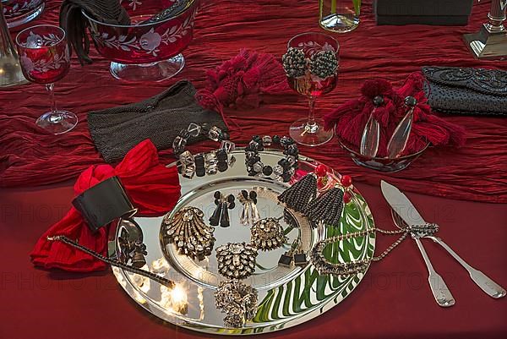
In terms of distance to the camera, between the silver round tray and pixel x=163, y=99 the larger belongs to pixel x=163, y=99.
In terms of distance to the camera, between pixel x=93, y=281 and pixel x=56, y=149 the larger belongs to pixel x=56, y=149.
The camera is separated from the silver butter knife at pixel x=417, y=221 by 1.36 meters.
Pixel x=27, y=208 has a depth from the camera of 1.42 meters.
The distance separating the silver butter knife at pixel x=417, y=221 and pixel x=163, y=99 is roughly 0.43 meters.
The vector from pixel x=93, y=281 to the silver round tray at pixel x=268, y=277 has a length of 0.21 meters.
